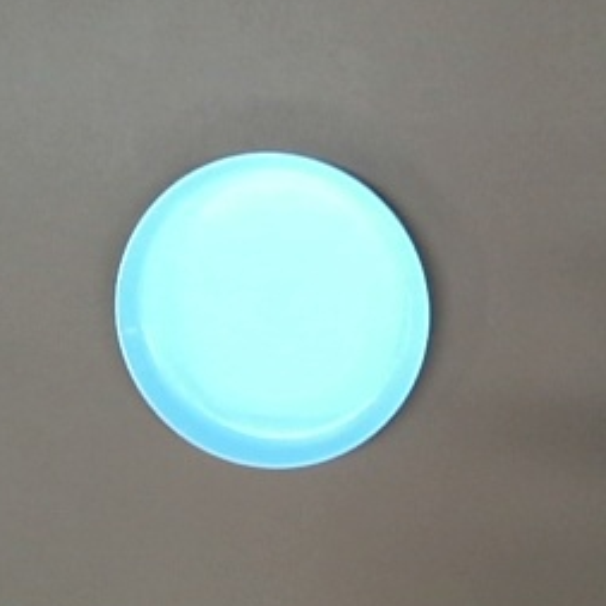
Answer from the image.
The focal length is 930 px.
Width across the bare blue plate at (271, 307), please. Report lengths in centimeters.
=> 18.7
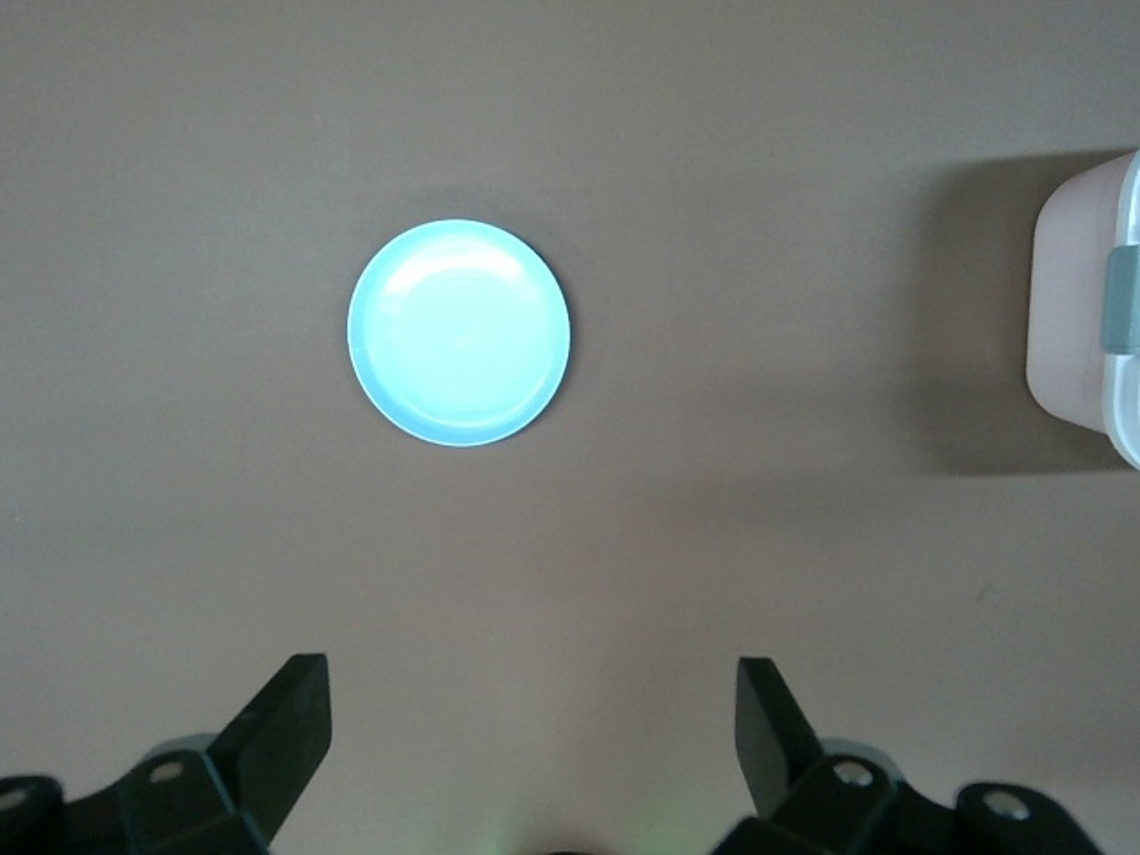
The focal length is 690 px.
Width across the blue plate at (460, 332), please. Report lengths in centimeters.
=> 18.7
